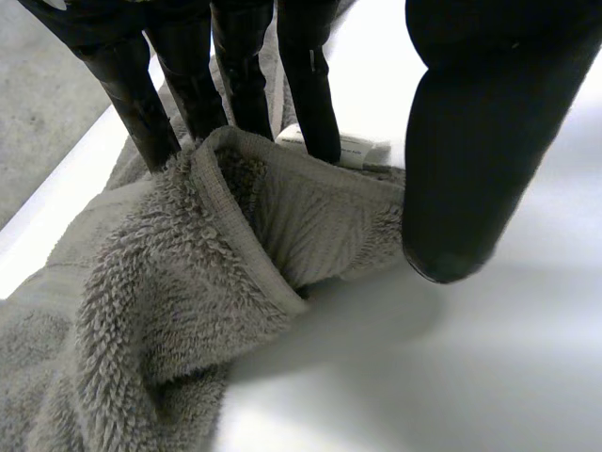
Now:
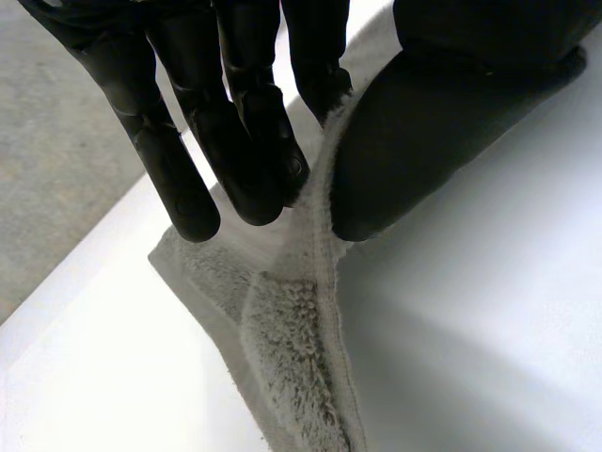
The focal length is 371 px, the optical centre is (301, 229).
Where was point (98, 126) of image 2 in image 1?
out of view
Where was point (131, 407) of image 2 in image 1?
out of view
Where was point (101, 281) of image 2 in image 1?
out of view
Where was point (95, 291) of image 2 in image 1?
out of view
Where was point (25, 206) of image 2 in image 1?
out of view
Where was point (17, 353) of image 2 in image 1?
out of view
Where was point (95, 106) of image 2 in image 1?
out of view
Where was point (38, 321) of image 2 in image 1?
out of view
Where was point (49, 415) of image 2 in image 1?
out of view
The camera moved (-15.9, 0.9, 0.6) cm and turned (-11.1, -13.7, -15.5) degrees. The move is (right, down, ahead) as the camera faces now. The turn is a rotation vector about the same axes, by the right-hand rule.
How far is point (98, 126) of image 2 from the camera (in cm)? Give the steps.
Same point in image 1: out of view, so can't triangulate
Depth: about 59.7 cm
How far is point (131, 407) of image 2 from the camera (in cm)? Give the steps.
Same point in image 1: out of view, so can't triangulate
Depth: about 31.3 cm
